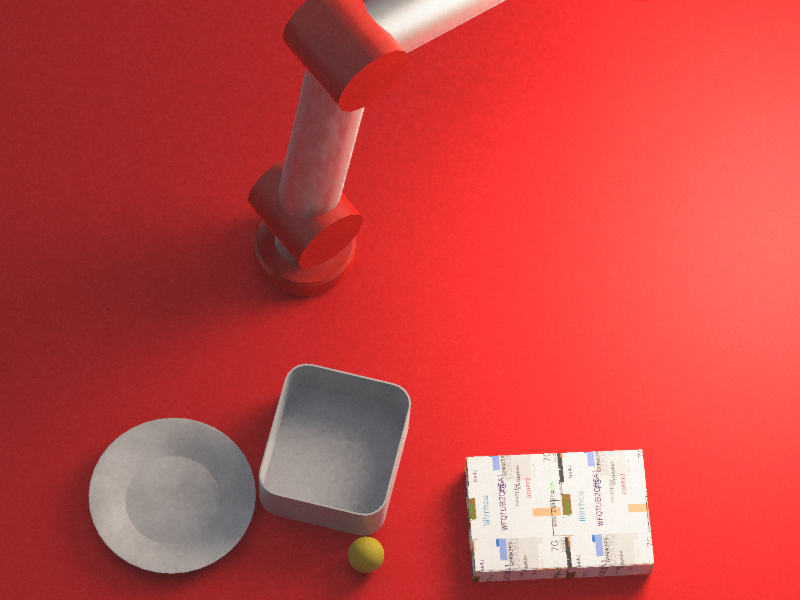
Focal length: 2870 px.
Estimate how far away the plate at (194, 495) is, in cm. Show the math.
Physical size ≈ 19.7 cm
Opposite edges: (89, 495), (255, 495)
Size in pixels = 255 − 89 = 166 px
Distance = focal length × physical size ÷ size in pixels = 2870 × 19.7 ÷ 166 = 340.6 cm
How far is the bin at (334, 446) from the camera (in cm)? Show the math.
Physical size ≈ 18.6 cm
Opposite edges: (315, 524), (352, 374)
Size in pixels = √((352 − 315)² + (524 − 374)²) = 154 px
Distance = focal length × physical size ÷ size in pixels = 2870 × 18.6 ÷ 154 = 346.6 cm
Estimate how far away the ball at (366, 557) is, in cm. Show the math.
Physical size ≈ 4.1 cm
Opposite edges: (366, 537), (366, 572)
Size in pixels = 572 − 537 = 35 px
Distance = focal length × physical size ÷ size in pixels = 2870 × 4.1 ÷ 35 = 336.2 cm
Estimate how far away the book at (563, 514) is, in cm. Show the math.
Physical size ≈ 21.5 cm
Opposite edges: (468, 519), (648, 511)
Size in pixels = √((648 − 468)² + (519 − 511)²) = 180 px
Distance = focal length × physical size ÷ size in pixels = 2870 × 21.5 ÷ 180 = 342.8 cm
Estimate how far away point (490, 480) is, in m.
3.427
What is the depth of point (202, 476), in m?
3.448
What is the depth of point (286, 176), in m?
3.393
